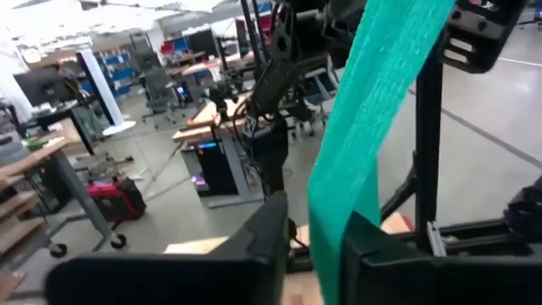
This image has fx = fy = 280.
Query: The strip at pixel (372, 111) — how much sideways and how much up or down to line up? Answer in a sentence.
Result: Adjust 2.1 centimeters to the right and 3.9 centimeters up.
